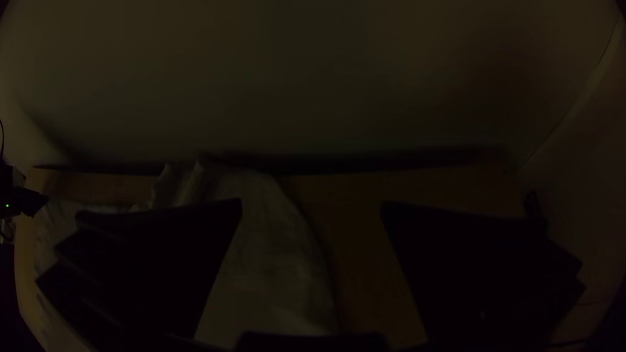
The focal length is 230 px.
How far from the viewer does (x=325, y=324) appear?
15.9cm

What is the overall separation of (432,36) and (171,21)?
22.2 cm

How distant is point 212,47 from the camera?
16.0 cm

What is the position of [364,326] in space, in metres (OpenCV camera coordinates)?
(0.050, 0.168, 0.157)

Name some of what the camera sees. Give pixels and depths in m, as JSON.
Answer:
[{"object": "sleeve", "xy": [268, 260], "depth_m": 0.195}]

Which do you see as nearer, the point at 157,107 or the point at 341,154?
the point at 157,107

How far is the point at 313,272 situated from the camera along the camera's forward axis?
189mm

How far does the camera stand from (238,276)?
185mm

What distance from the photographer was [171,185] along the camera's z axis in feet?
0.774

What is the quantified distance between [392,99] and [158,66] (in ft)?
0.768

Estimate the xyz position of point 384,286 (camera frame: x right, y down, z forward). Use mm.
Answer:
(70, 134, 180)

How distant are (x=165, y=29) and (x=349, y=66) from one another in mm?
164

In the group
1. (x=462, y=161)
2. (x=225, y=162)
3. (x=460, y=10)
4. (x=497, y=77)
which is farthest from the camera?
(x=462, y=161)

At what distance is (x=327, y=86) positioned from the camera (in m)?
0.201

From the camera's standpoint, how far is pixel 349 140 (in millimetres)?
260

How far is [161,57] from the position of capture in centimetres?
15.8

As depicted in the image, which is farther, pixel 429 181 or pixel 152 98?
pixel 429 181

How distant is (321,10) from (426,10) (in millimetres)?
88
